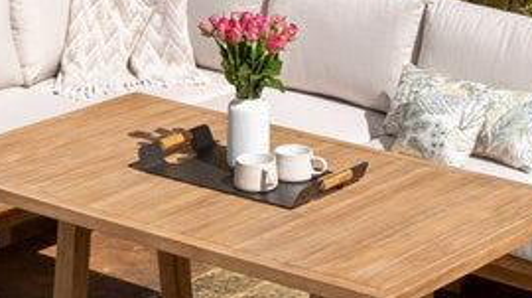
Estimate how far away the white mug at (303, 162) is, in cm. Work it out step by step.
Endpoints: (274, 164), (326, 164)
Physical size ≈ 15.9 cm
Size in the image = 326 - 274 = 52 px
Focal length ≈ 2000 px
Depth = focal length * physical size / size in the image = 2000 * 15.9 / 52 = 611.5 cm
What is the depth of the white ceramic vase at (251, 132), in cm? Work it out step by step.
Endpoints: (230, 101), (232, 168)
Physical size ≈ 20.9 cm
Size in the image = sqrt((232 - 230)^2 + (168 - 101)^2) = 67 px
Depth = focal length * physical size / size in the image = 2000 * 20.9 / 67 = 623.9 cm
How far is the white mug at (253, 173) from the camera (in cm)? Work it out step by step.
Endpoints: (232, 174), (278, 174)
Physical size ≈ 13.7 cm
Size in the image = 278 - 232 = 46 px
Depth = focal length * physical size / size in the image = 2000 * 13.7 / 46 = 595.7 cm
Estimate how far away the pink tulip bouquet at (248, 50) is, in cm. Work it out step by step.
Endpoints: (198, 29), (298, 29)
Physical size ≈ 31.5 cm
Size in the image = 298 - 198 = 100 px
Depth = focal length * physical size / size in the image = 2000 * 31.5 / 100 = 630.0 cm
